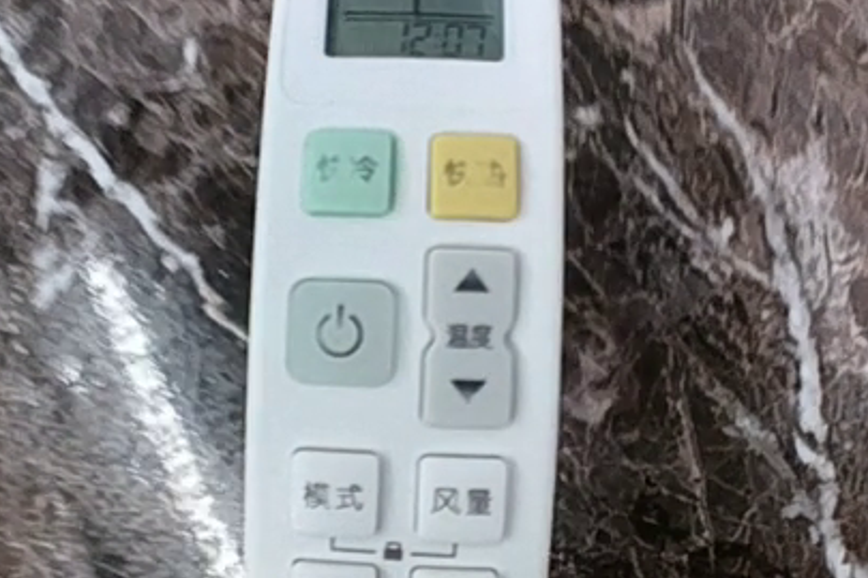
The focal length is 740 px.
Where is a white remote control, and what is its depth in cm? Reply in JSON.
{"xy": [408, 251], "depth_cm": 8.0}
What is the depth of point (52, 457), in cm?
17.7
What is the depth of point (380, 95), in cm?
8.1
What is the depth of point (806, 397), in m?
0.135
